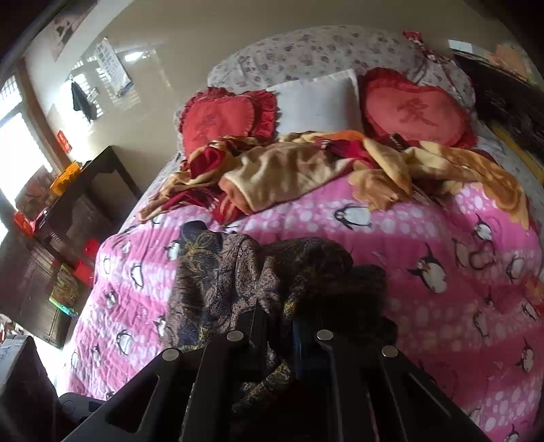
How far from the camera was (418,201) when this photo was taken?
0.248 meters

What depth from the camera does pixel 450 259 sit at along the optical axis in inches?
7.47

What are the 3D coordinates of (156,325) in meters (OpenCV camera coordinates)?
(-0.202, 0.146, 0.298)

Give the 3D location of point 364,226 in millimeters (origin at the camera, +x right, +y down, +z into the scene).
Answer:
(111, -17, 239)

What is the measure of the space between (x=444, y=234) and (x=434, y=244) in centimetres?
3.5

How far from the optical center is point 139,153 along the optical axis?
1.288 m

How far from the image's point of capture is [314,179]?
319 millimetres

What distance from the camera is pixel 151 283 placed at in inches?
12.90

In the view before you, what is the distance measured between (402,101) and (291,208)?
57.7 cm

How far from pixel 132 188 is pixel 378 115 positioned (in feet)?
6.240

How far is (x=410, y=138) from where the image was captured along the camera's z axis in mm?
464

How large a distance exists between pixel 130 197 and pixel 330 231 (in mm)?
2014

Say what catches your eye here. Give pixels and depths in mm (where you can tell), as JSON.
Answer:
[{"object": "white pillow", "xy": [316, 102], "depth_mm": 532}, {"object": "dark side table", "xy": [85, 190]}, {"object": "bedspread", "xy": [442, 238], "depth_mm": 199}]

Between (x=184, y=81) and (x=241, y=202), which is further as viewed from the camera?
(x=184, y=81)

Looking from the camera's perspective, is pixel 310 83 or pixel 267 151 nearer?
pixel 267 151

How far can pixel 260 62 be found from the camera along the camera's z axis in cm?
57.0

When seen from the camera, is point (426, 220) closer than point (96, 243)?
Yes

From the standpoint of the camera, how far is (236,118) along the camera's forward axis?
0.590m
